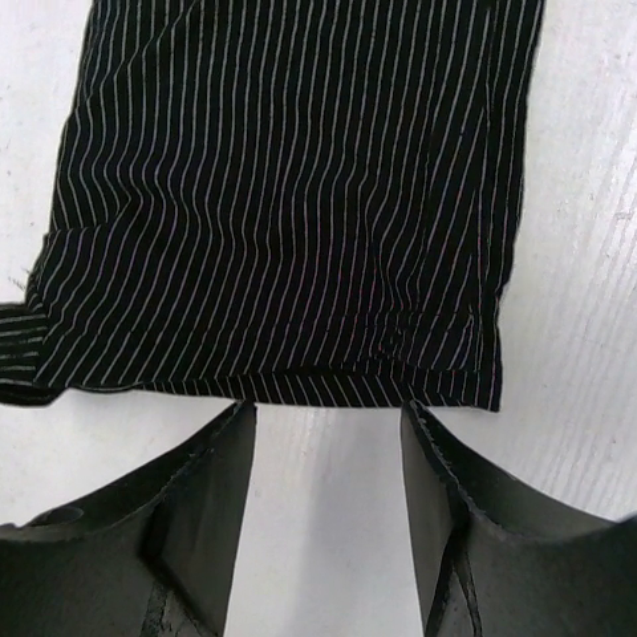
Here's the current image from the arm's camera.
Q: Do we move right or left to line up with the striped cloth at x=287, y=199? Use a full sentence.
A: To reach the striped cloth at x=287, y=199, the hand has to go left.
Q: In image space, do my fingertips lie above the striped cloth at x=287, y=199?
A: No.
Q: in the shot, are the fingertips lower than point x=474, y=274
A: Yes.
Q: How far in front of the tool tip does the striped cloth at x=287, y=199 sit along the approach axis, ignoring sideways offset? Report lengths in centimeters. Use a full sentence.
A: Along where the gripper points, the separation between its tips and the striped cloth at x=287, y=199 is 8.3 centimeters.
